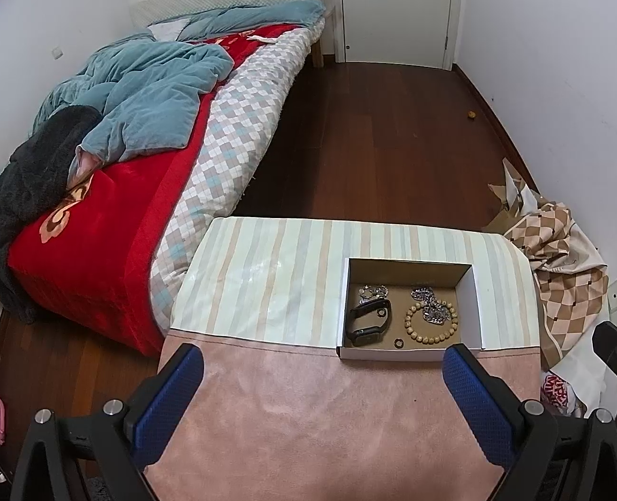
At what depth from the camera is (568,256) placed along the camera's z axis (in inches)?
23.58

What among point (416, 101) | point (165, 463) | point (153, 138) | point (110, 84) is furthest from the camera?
point (416, 101)

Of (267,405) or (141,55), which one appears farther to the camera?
(141,55)

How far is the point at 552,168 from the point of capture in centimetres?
83.9

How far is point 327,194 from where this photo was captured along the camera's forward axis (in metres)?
1.139

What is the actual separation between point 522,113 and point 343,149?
36.57 inches

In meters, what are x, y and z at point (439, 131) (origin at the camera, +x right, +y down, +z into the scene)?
(0.685, -0.638, 1.339)

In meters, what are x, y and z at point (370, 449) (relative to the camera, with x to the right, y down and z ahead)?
(0.075, 0.250, 0.299)

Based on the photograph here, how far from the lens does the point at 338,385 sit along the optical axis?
0.351 m

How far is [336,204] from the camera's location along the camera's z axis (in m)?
1.108

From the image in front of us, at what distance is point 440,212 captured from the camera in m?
1.047

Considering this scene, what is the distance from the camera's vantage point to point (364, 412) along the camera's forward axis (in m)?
0.327

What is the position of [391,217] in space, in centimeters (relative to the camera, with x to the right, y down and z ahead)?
(30.7, -12.3, 105.2)

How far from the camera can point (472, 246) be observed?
43.8 centimetres

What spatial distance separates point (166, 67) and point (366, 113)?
1082 mm

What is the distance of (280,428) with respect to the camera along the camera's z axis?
0.325 m

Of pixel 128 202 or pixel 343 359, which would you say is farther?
pixel 128 202

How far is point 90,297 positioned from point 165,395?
0.567 meters

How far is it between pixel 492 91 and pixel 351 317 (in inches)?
66.76

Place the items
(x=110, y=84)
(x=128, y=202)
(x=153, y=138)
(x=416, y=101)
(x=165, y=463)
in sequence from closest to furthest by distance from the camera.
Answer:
(x=165, y=463) < (x=128, y=202) < (x=153, y=138) < (x=110, y=84) < (x=416, y=101)

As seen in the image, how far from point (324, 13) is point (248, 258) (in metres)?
1.786

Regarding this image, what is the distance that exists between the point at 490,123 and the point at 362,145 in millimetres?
865
